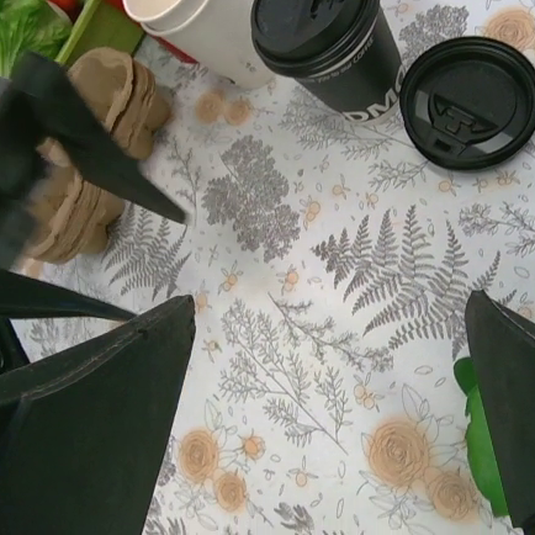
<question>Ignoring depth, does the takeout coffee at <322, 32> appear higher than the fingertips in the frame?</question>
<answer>yes</answer>
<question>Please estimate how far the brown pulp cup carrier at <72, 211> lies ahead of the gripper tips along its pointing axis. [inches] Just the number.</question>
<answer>8.8</answer>
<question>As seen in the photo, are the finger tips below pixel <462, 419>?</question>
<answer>no</answer>
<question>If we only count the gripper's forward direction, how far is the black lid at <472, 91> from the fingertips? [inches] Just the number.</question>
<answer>8.5</answer>
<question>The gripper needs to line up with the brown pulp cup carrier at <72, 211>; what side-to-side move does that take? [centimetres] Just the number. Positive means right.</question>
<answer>-23.9</answer>
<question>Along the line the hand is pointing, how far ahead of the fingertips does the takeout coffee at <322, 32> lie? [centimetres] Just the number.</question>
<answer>20.0</answer>
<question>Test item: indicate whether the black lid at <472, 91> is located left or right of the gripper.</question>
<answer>right</answer>
